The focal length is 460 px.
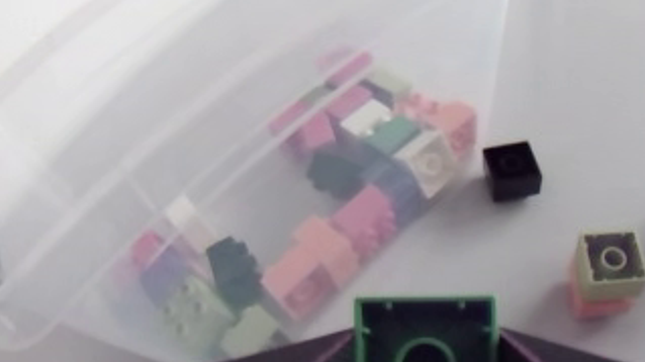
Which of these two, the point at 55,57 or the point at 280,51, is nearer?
the point at 280,51

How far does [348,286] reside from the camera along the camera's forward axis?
274 millimetres

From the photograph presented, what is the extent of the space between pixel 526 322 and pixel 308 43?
0.190m

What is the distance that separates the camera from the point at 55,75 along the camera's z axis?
23.5cm

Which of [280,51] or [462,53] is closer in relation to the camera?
[280,51]

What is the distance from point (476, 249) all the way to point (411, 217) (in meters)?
0.046

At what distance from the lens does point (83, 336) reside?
312 millimetres

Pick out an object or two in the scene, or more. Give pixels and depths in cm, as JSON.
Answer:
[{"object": "dark green brick", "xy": [427, 356], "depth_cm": 9.1}]

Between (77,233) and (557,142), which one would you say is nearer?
(77,233)

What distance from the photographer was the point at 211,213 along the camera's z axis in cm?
15.3

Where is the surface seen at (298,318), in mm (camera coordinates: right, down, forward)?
(-15, 76, 251)

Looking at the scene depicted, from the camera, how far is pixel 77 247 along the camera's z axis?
0.368 ft

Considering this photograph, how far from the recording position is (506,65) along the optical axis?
36.1cm

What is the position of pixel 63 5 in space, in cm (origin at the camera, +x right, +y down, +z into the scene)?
(-30.4, -19.9, 43.6)

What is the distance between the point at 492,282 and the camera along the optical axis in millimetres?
247

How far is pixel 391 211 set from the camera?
26.5 centimetres

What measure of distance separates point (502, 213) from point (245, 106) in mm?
202

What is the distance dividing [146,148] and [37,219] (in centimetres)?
13.7
